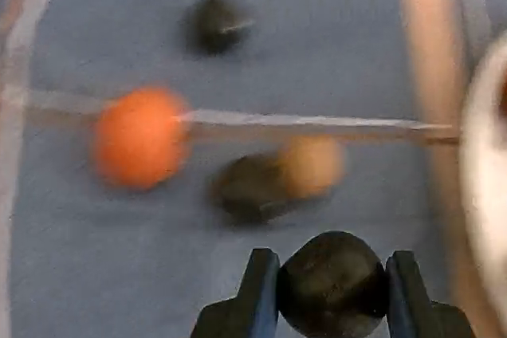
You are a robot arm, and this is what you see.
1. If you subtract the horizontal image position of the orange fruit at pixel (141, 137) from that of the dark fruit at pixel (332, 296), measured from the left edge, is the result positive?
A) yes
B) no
A) yes
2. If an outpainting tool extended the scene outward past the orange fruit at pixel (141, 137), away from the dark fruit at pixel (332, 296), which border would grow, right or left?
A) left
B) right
A) left
